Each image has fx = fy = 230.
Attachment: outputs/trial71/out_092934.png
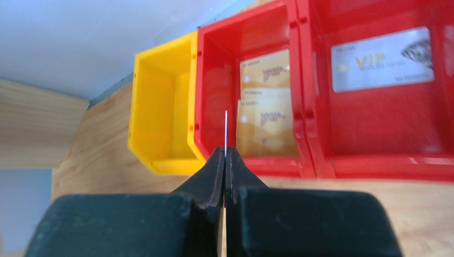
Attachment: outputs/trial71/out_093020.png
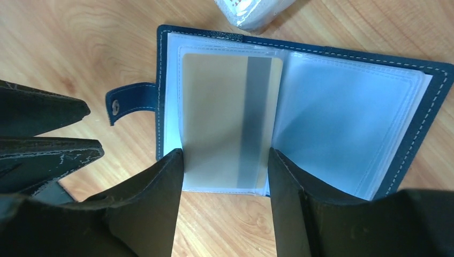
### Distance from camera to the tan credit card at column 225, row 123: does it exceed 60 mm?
yes

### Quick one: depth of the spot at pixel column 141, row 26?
about 158 mm

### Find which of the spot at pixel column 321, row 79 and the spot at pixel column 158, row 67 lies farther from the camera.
the spot at pixel column 158, row 67

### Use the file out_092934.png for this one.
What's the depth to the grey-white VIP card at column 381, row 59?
about 238 mm

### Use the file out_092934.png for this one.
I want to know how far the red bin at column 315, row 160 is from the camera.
about 205 mm

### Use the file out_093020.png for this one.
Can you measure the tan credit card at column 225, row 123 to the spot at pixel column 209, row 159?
about 26 mm

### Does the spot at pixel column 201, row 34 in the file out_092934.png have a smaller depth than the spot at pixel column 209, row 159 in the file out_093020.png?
no

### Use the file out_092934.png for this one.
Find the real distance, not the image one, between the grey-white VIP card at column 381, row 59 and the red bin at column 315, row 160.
about 135 mm

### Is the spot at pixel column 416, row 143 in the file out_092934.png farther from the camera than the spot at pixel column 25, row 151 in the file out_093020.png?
yes

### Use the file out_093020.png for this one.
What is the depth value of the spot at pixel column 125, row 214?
about 63 mm

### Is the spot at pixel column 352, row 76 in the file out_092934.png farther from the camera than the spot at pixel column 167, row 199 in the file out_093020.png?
yes

